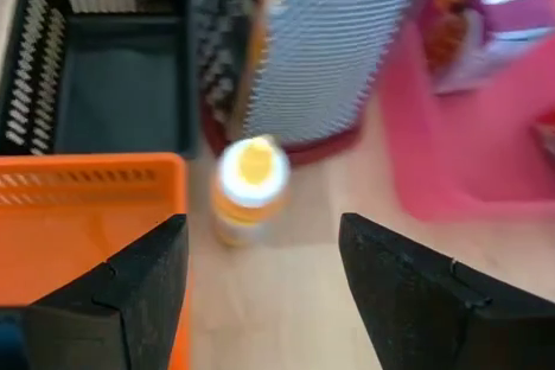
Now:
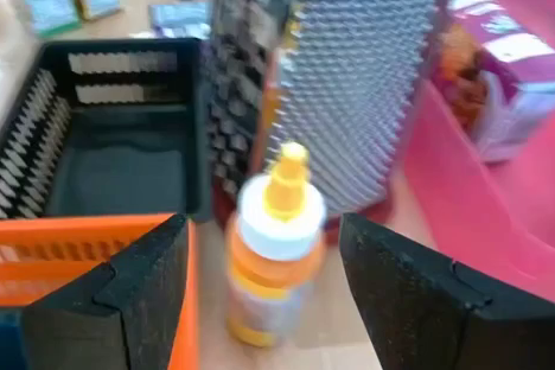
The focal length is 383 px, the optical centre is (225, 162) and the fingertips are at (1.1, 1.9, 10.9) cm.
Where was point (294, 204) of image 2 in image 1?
[262, 175]
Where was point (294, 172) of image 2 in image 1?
[265, 155]
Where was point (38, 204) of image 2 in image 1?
[48, 123]
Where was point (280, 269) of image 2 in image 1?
[251, 212]
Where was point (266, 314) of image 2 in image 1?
[240, 233]
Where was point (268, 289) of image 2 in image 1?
[242, 221]
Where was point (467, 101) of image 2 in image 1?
[449, 35]
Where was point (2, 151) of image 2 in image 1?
[12, 82]
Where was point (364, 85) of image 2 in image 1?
[347, 32]
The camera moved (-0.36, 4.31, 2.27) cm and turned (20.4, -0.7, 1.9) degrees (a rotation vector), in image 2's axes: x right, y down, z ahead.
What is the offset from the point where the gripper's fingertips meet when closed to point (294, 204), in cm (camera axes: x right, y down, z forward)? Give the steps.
Match in image 1: (262, 175)
Lens distortion: small
With the camera's turn undone = (262, 175) rotated by (-20.4, 0.7, -1.9) degrees = (273, 318)
Disparity in y = 318 - 204 = 114 px
Pixels from centre = 318 - 162 = 156 px
Depth = (focal length * move down - pixels from centre * move ahead) / disparity = (383 * 4.31 - 156 * 2.27) / 114 = (1650.73 - 354.12) / 114 = 1296.61 / 114 = 11.4 cm
Right of the camera = (x - centre x) * depth / focal length = (294 - 225) * 11.4 / 383 = 2.1 cm
Down from the camera = (y - centre y) * depth / focal length = (204 - 162) * 11.4 / 383 = 1.3 cm
Offset = (right, down, depth) - fingertips = (2.1, 1.3, 11.4) - (1.1, 1.9, 10.9) = (1.0, -0.6, 0.5) cm
Would the fingertips close on that exact spot? maybe
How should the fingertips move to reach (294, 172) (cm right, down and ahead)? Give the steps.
Match in image 1: (265, 155)
Lens distortion: small
With the camera's turn undone = (265, 155) rotated by (-20.4, 0.7, -1.9) degrees = (274, 295)
Disparity in y = 295 - 172 = 123 px
Pixels from centre = 295 - 162 = 133 px
Depth = (focal length * move down - pixels from centre * move ahead) / disparity = (383 * 4.31 - 133 * 2.27) / 123 = (1650.73 - 301.91) / 123 = 1348.82 / 123 = 11.0 cm
Right of the camera = (x - centre x) * depth / focal length = (294 - 225) * 11.0 / 383 = 2.0 cm
Down from the camera = (y - centre y) * depth / focal length = (172 - 162) * 11.0 / 383 = 0.3 cm
Offset = (right, down, depth) - fingertips = (2.0, 0.3, 11.0) - (1.1, 1.9, 10.9) = (0.9, -1.6, 0.1) cm
Would the fingertips close on that exact spot? maybe
